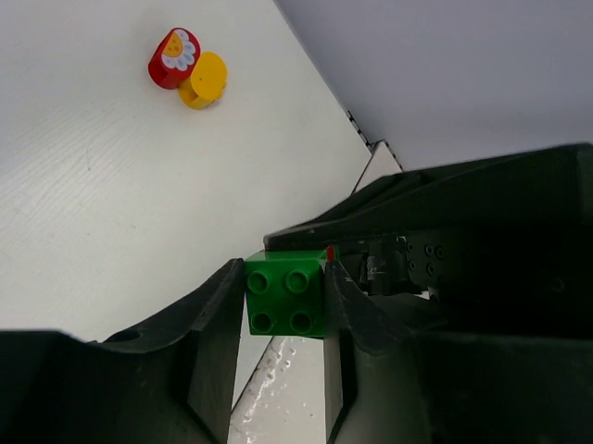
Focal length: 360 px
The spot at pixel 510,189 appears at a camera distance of 114 mm.
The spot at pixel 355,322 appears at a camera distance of 84 mm.
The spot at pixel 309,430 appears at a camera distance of 492 mm.
